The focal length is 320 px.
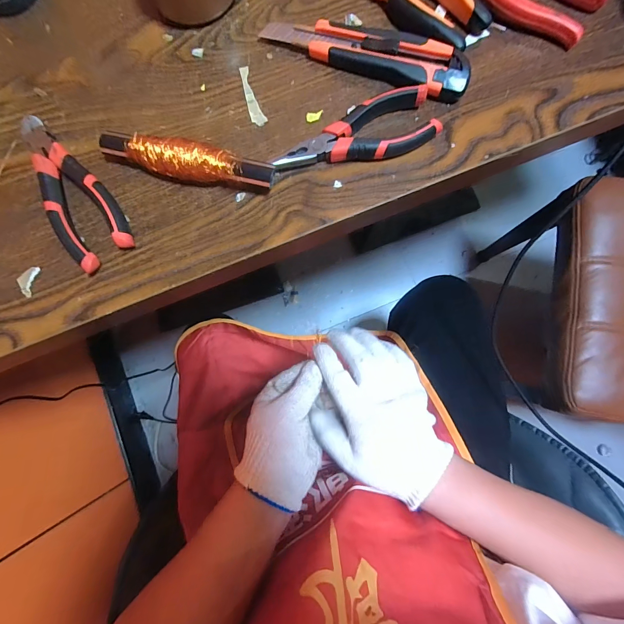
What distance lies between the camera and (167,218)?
28.6cm

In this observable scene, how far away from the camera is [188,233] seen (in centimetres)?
28.4

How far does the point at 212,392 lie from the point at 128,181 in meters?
0.323

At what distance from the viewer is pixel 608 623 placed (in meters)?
0.249

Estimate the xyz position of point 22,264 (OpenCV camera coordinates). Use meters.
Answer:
(-0.259, -0.042, 0.287)

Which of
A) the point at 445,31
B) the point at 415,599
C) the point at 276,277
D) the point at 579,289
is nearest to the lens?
the point at 415,599

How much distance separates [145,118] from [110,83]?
0.170ft

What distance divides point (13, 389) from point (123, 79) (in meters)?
0.678

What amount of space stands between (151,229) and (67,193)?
0.266ft

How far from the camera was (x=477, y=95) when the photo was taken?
28.6cm

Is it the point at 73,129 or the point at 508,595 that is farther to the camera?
the point at 73,129

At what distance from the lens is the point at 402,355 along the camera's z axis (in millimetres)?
363

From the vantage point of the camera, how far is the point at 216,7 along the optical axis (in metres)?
0.305

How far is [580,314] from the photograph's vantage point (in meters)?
0.563

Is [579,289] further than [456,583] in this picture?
Yes

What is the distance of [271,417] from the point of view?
309 millimetres

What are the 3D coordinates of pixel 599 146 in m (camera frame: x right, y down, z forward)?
(0.907, -0.521, 1.013)

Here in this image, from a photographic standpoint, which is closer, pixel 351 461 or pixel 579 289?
pixel 351 461

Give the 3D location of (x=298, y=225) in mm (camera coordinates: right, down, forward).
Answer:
(-12, -76, 281)

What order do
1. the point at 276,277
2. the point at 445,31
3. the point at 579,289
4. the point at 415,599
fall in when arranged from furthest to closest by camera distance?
the point at 276,277 > the point at 579,289 > the point at 445,31 > the point at 415,599

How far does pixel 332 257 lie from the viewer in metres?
1.014

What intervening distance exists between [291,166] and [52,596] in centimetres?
87.3

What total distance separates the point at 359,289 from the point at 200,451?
0.683m
